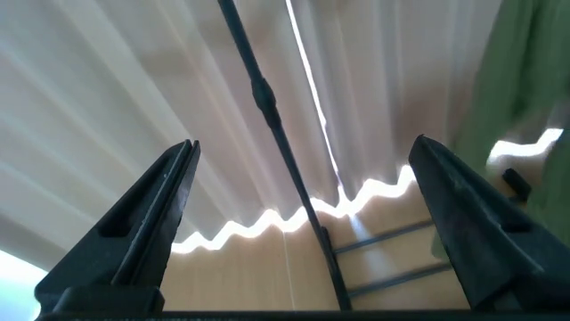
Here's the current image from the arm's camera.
* **far object the surface at (273,283) vs the surface at (69,56):** The surface at (273,283)
* **point-to-point distance the surface at (69,56)–the surface at (142,45):** 181 mm
* **measured depth of the surface at (281,175):** 1042 mm
* **est. distance the surface at (112,61) to the surface at (281,175):** 606 mm
* **camera range to the surface at (142,45):** 678 mm
* **the surface at (15,94) range from camera:** 722 mm
